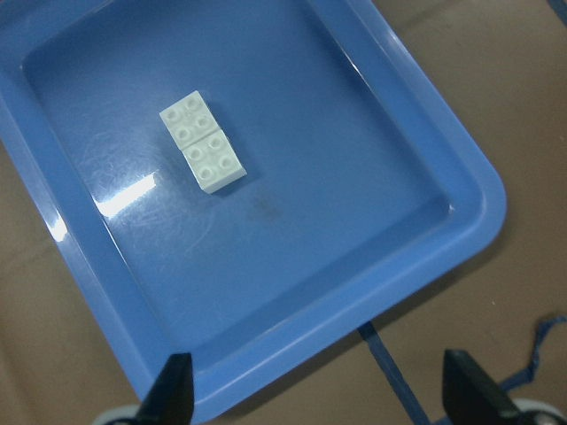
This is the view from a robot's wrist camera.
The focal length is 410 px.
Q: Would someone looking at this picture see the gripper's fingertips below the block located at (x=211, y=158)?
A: Yes.
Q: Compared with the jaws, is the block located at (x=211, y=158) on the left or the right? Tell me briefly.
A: Hmm, left.
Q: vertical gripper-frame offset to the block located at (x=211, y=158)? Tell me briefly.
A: Offset is 8.4 centimeters up.
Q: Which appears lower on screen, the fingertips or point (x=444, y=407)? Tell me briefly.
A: Point (x=444, y=407) is lower in the picture.
